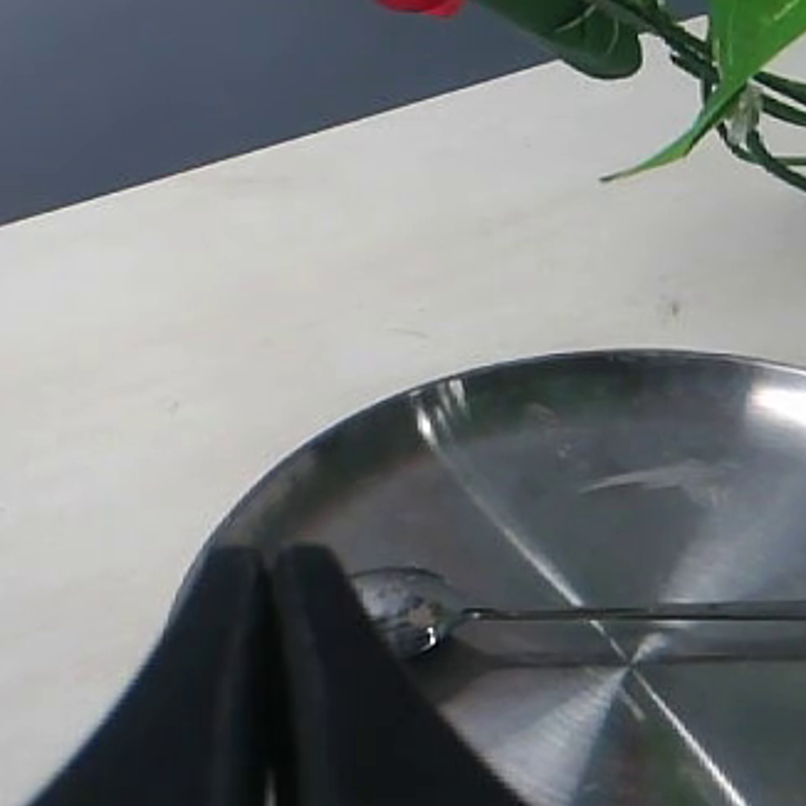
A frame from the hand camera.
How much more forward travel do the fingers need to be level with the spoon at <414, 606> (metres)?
around 0.209 metres
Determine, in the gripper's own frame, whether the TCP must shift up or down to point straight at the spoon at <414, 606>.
down
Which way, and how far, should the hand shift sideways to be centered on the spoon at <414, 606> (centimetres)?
right: 4.6 centimetres
